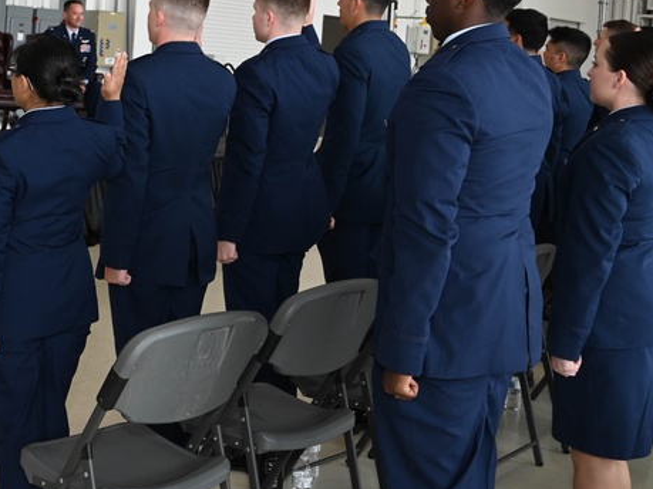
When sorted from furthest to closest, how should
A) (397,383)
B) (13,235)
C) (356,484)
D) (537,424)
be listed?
1. (537,424)
2. (356,484)
3. (13,235)
4. (397,383)

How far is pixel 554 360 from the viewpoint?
2.85 metres

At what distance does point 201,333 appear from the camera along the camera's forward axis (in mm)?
2638

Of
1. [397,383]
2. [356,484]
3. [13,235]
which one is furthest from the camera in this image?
[356,484]

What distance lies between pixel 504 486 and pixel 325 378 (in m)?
0.91

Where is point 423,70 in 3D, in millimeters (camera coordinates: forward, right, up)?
(2345, 190, 345)

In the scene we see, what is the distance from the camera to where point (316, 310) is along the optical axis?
3019mm

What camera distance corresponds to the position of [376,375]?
257 cm

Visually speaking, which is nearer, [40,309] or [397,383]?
[397,383]

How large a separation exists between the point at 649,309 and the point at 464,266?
75cm

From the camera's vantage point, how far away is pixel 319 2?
47.1 feet

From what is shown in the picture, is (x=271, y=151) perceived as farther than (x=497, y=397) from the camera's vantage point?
Yes

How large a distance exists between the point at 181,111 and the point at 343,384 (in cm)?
93

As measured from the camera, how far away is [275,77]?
3662mm

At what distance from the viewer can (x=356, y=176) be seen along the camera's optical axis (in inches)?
162

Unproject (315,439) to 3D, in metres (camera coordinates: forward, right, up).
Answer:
(3.12, -0.03, -0.51)

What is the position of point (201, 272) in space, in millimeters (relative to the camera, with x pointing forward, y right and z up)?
(3544, -379, -84)

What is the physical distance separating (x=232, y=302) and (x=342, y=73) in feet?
2.83

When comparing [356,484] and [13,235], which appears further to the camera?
[356,484]

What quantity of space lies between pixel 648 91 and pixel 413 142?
89cm

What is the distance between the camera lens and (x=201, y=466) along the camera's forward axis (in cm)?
276

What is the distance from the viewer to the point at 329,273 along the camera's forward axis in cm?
442

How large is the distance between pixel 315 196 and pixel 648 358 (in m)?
1.28
